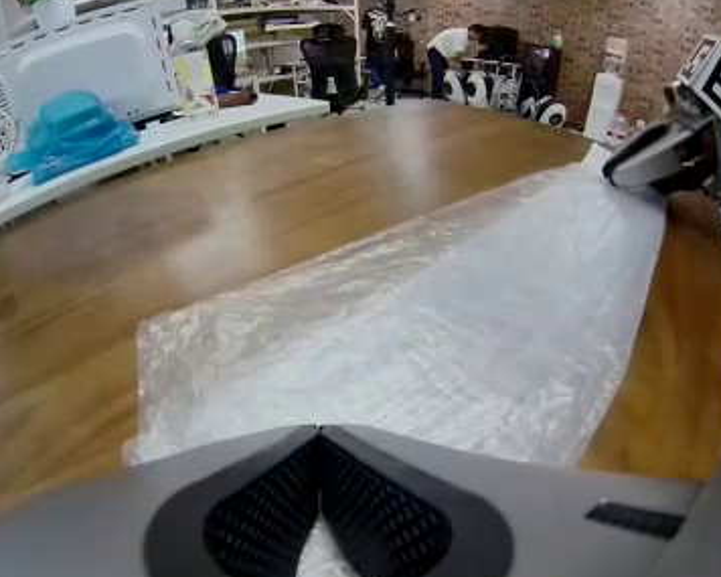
Question: Please tell me the depth of the spot at column 406, row 241 as seen from the camera. Tell me briefly.
Answer: 0.213 m or so.

Question: Please tell me the depth of the spot at column 185, row 365 as seen from the camera. Tell me briefly.
Answer: 0.132 m or so.

Question: Please tell me the depth of the spot at column 316, row 385 as seen from the camera. Tell me briefly.
Answer: 0.130 m or so.

Question: Please tell me the depth of the spot at column 327, row 314 as seen from the camera. Tell me briefly.
Answer: 0.162 m or so.

Question: Please tell me the depth of the spot at column 171, row 79 as seen from the camera. Tell me briefly.
Answer: 0.463 m or so.

Question: Please tell me the depth of the spot at column 549, row 90 as seen from the camera. Tell me briefly.
Answer: 3.232 m or so.

Question: What distance is the spot at column 205, row 436 from the camera at? Answer in a sentence.
Answer: Its depth is about 0.119 m.

Question: Estimate the distance that separates the spot at column 406, row 241 and the spot at column 316, row 385. Answer in a sentence.
Answer: They're about 0.123 m apart.

